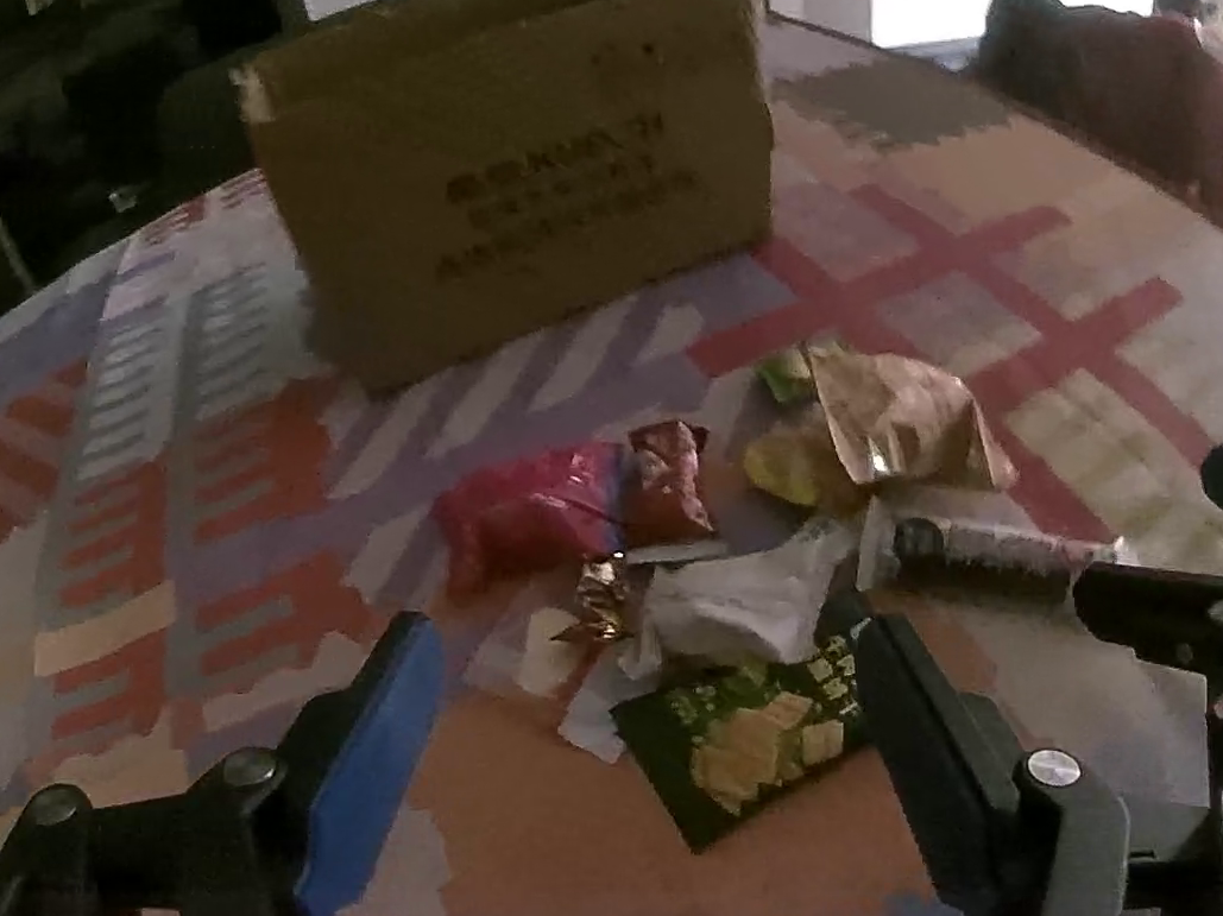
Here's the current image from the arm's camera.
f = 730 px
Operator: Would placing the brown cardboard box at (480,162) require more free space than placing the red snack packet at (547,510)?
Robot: yes
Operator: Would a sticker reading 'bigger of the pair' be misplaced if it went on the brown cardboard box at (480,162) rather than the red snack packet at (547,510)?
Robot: no
